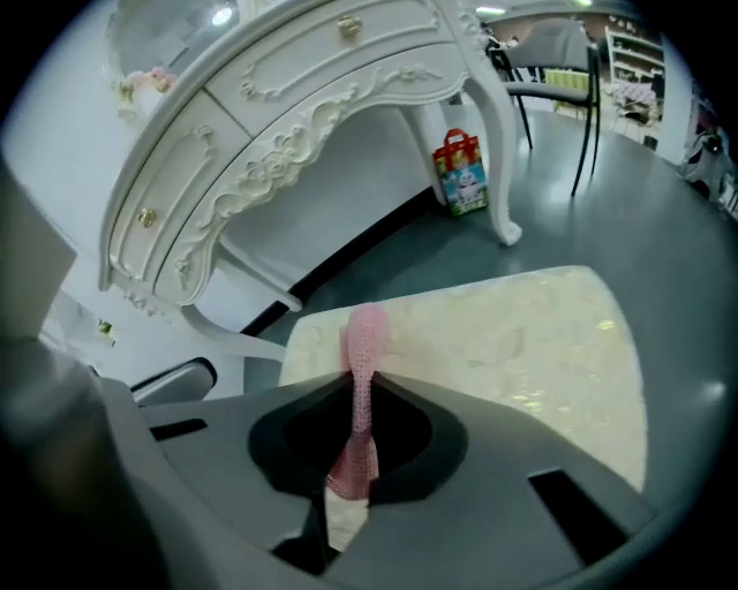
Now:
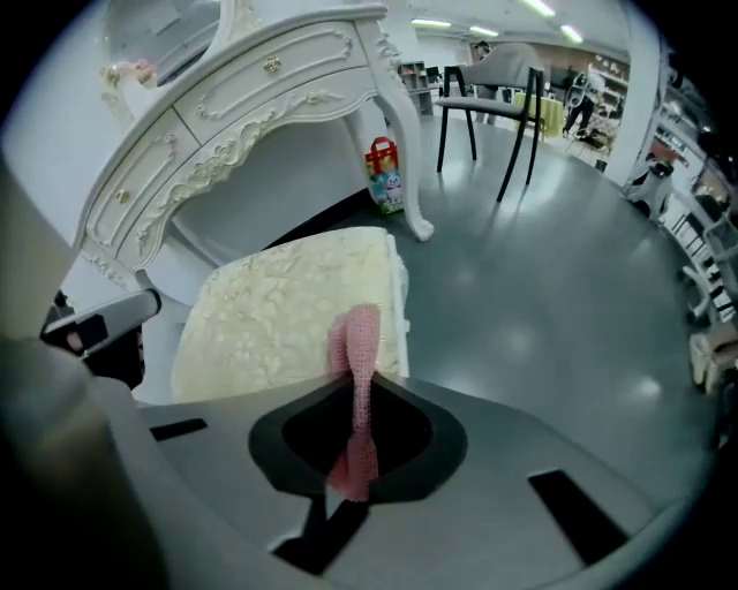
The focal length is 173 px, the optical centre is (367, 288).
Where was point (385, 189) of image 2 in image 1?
[457, 188]
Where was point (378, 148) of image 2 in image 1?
[451, 141]
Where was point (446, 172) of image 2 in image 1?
hidden
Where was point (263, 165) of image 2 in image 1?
[317, 170]
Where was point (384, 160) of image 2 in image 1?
[456, 155]
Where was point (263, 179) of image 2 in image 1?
[318, 186]
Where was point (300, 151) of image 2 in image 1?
[357, 151]
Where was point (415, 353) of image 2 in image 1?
hidden
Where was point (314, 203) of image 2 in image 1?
[375, 209]
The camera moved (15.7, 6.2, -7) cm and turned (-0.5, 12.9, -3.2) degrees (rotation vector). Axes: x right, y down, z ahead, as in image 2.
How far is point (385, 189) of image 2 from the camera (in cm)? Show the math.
In image 1: (457, 188)
Lens distortion: too large to triangulate
Estimated depth ≈ 72.2 cm
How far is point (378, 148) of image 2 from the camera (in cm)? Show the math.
In image 1: (451, 141)
Lens distortion: too large to triangulate
Estimated depth ≈ 55.4 cm
